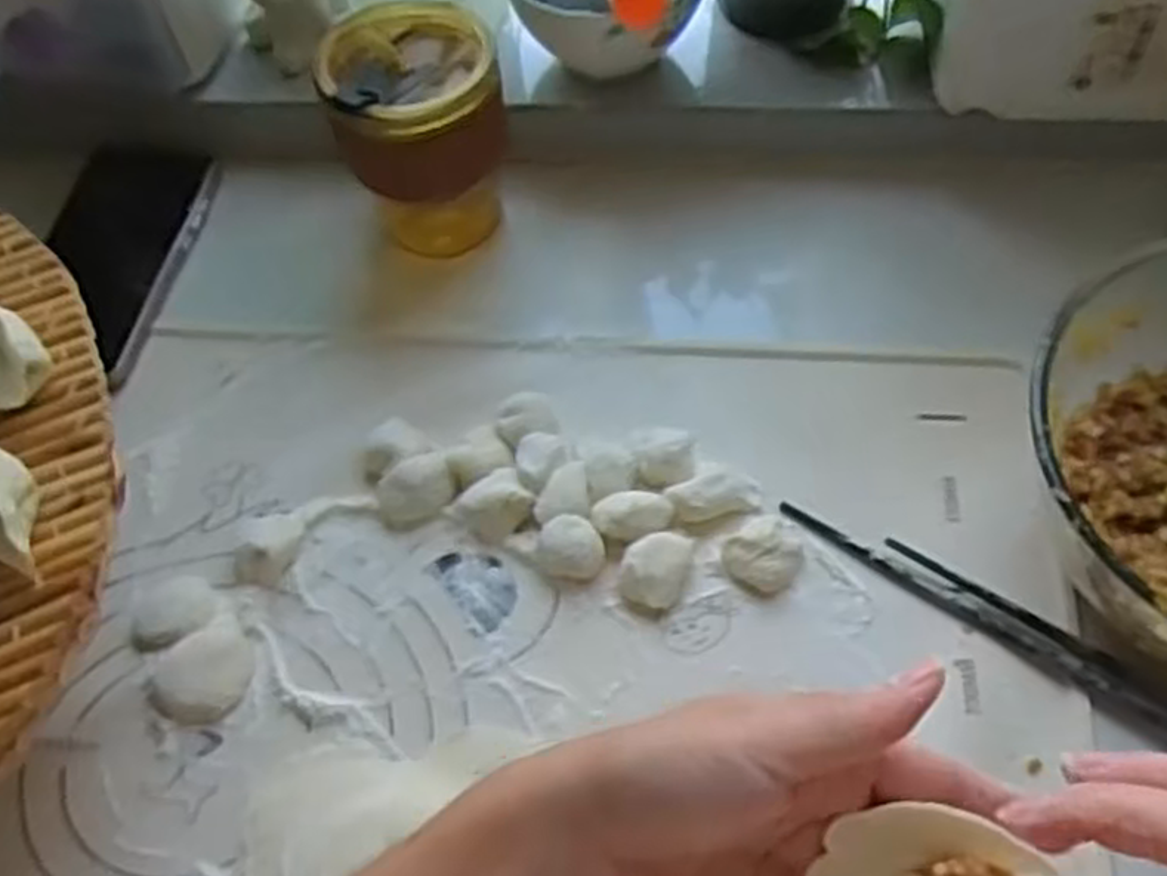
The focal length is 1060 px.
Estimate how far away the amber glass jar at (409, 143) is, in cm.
55.5
